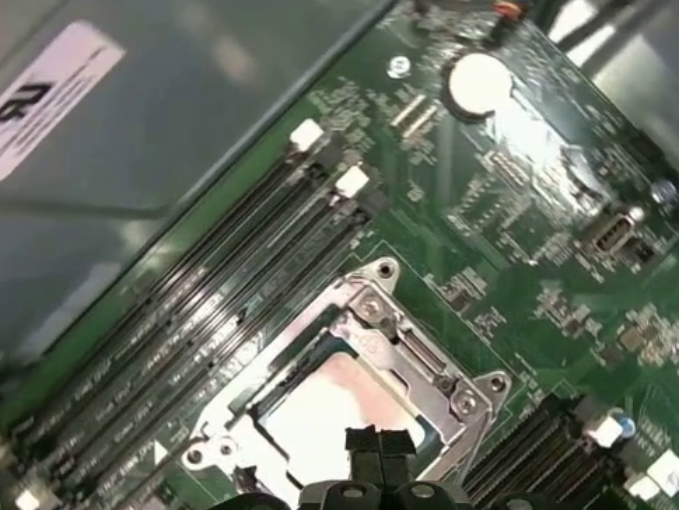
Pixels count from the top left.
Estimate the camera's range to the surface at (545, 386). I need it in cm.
Roughly 19.6 cm

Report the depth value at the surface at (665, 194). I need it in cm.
Roughly 19.1 cm

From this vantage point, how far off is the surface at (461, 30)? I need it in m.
Roughly 0.189 m

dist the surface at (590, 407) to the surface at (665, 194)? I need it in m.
Roughly 0.079 m

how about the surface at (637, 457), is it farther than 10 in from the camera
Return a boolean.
False

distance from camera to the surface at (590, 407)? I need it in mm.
Roughly 190 mm

